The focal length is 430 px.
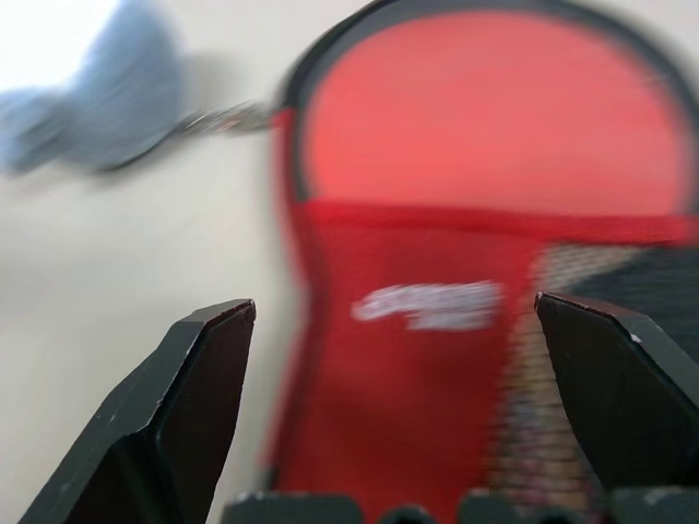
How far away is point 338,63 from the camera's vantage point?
0.205 m

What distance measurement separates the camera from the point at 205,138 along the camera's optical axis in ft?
0.654

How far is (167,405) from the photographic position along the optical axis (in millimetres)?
63

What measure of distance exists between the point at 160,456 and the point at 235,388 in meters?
0.029

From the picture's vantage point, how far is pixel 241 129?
0.200m

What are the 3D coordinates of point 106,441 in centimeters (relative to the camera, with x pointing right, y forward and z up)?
(-3.2, 5.7, -2.4)

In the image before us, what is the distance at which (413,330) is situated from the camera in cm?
13.9

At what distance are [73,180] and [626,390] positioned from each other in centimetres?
21.5

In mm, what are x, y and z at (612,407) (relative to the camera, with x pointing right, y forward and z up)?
(47, 75, -26)

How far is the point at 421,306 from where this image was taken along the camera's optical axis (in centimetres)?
14.3

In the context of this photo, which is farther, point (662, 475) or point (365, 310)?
point (365, 310)

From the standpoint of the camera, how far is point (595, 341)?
0.262 feet

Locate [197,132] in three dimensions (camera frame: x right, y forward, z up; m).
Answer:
(-0.069, 0.201, 0.061)

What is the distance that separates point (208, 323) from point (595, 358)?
0.072 metres

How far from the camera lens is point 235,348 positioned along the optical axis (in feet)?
0.298

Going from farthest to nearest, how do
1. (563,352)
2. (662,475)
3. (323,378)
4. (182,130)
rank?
(182,130)
(323,378)
(563,352)
(662,475)

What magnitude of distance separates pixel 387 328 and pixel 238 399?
0.201 ft

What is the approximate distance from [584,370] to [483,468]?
50mm

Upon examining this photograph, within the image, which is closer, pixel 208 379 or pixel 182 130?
pixel 208 379

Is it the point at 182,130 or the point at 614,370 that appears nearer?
the point at 614,370

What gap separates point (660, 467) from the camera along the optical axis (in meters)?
0.064

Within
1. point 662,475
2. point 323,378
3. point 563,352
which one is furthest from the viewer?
point 323,378
